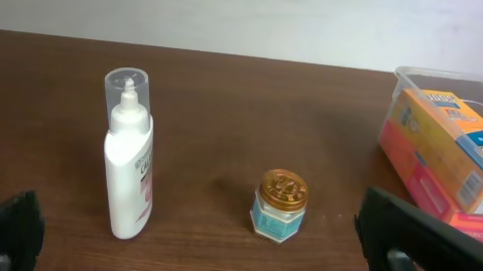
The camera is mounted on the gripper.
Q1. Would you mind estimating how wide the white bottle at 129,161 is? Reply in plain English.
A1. A gripper closing on the white bottle at 129,161 needs an opening of about 3cm.

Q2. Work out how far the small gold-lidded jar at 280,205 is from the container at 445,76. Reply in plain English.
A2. The distance from the small gold-lidded jar at 280,205 to the container at 445,76 is 28cm.

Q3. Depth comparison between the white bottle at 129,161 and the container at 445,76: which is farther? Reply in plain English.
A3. Between the container at 445,76 and the white bottle at 129,161, the one that lies farther from the camera is the container.

